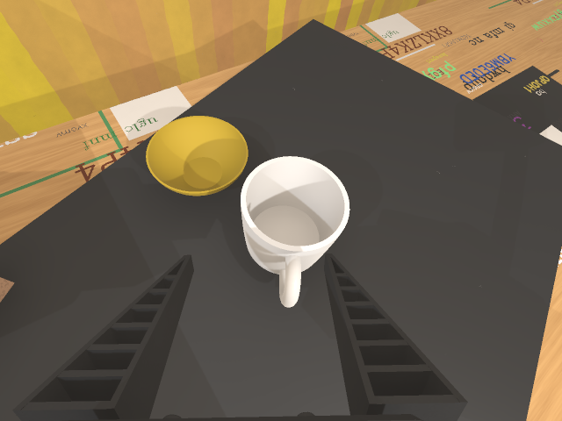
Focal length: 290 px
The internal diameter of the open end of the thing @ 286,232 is 66 millimetres.
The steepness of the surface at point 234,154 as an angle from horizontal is 51 degrees.
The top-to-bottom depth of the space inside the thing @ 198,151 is 29 millimetres.
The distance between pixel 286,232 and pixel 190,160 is 114 millimetres.
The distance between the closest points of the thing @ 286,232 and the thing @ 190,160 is 20 millimetres.
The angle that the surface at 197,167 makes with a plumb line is 90 degrees.
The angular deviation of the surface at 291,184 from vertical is 3 degrees.
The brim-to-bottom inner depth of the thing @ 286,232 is 60 millimetres.
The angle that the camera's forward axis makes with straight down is 29 degrees.
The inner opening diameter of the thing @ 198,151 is 79 millimetres.
